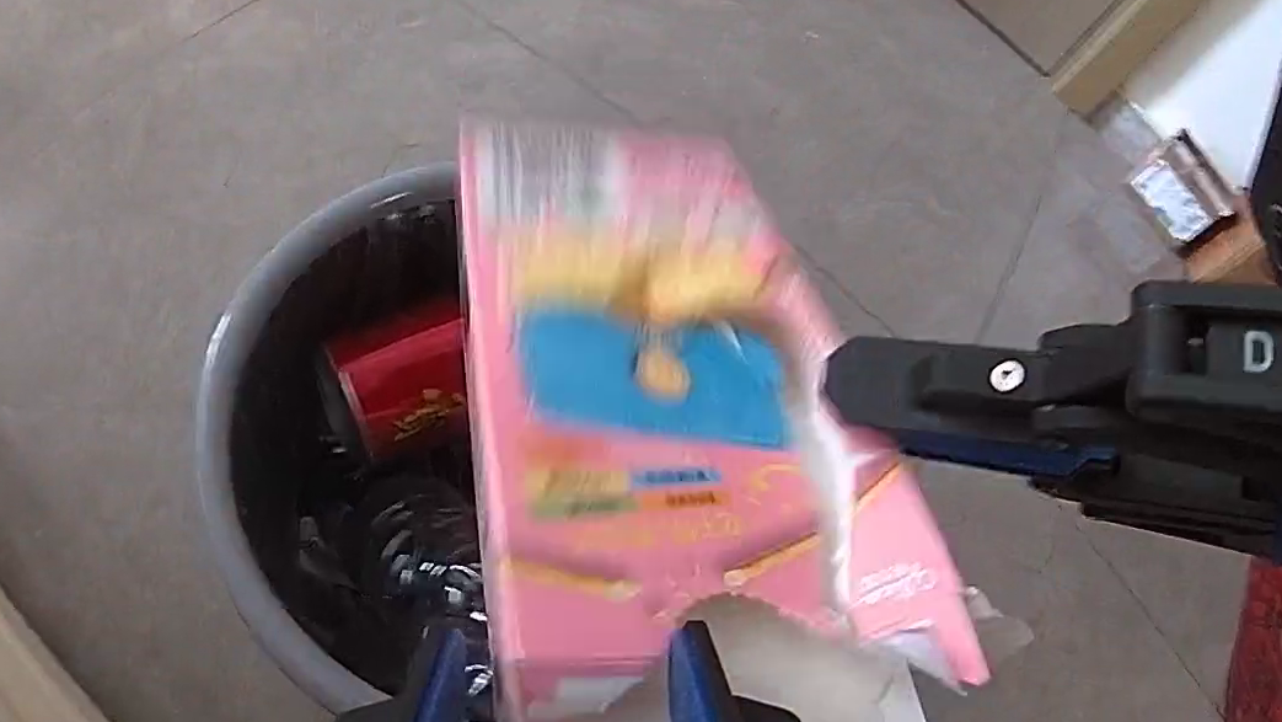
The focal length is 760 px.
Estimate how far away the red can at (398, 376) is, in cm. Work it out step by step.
True size ≈ 5.5 cm
Edges: (382, 322), (420, 448)
Size in pixels = √((420 − 382)² + (448 − 322)²) = 132 px
Distance from the camera = focal length × true size ÷ size in pixels = 760 × 5.5 ÷ 132 = 31.7 cm
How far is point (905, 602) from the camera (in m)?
0.131
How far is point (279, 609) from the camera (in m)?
0.221
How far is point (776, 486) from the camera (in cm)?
14.1
